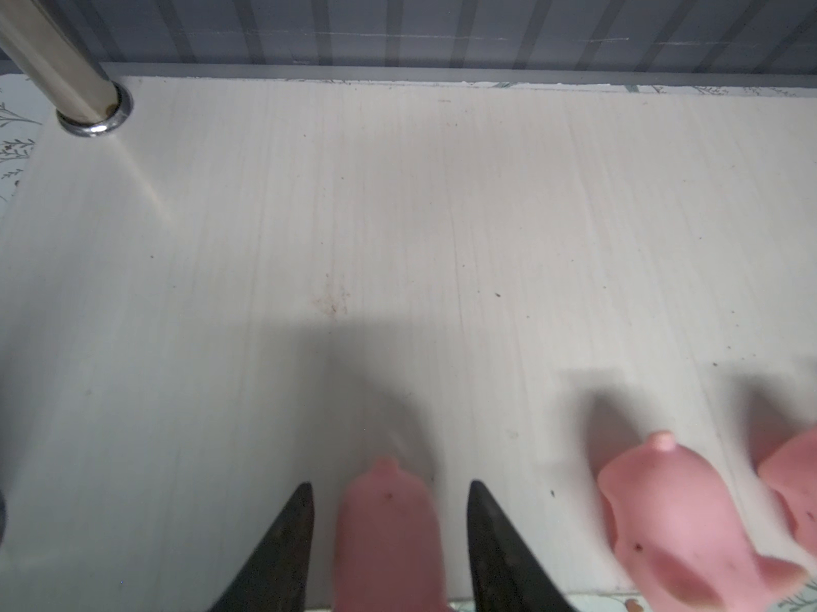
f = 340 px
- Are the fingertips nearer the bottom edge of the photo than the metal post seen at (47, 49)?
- Yes.
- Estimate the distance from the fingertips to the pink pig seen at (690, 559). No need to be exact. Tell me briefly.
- About 8 cm straight-line.
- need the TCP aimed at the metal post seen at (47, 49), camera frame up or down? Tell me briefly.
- In the picture, up.
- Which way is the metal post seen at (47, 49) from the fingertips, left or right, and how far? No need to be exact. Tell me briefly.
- About 12 cm left, I think.
